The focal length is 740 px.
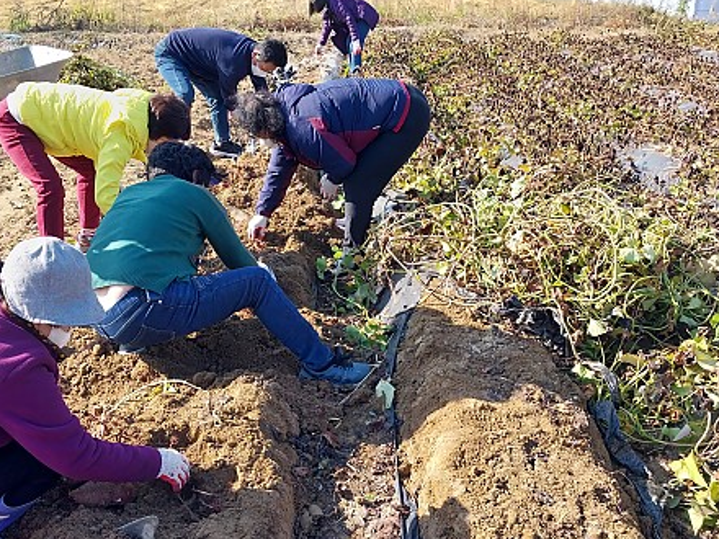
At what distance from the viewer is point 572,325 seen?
331cm

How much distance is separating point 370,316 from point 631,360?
1302mm

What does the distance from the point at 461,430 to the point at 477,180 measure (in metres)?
2.42

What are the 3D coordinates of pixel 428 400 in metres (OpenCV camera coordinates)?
(0.27, 0.51, 2.91)

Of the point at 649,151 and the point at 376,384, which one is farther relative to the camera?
the point at 649,151

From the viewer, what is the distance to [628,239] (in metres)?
3.41

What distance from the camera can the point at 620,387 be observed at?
312 centimetres

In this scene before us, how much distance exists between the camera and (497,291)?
3439mm

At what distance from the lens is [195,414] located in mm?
2738

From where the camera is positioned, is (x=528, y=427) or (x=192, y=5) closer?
(x=528, y=427)

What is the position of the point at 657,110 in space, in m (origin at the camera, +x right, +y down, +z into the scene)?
(2.44, -1.30, 6.18)

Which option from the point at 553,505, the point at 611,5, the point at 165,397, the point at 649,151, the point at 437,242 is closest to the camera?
the point at 553,505

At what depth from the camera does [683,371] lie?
3.11 metres

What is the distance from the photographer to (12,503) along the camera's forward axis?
2.33 metres

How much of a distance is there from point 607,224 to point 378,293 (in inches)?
46.6

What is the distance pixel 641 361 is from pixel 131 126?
2520 mm

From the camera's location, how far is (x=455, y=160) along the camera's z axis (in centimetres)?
505

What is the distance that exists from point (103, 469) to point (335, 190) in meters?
2.35

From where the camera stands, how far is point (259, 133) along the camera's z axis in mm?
3573

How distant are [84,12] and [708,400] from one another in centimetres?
1227

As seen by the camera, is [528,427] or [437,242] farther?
[437,242]

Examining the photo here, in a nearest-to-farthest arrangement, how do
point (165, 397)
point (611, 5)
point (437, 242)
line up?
point (165, 397), point (437, 242), point (611, 5)

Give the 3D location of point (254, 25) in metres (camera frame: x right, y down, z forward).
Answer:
(-1.81, -4.18, 12.66)
